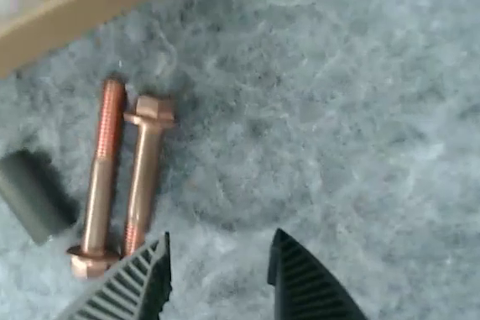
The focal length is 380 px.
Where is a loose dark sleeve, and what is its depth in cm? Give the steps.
Location: (29, 195)
Endpoints: (7, 155), (63, 231)
Span in pixels = sqrt((63 - 7)**2 + (231 - 155)**2) = 94 px
Real span ~ 3.5 cm
Depth = focal length * real span / span in pixels = 380 * 3.5 / 94 = 14.1 cm
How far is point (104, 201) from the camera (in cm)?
14.6
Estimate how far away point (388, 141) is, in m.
0.134
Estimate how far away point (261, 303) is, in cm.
15.1
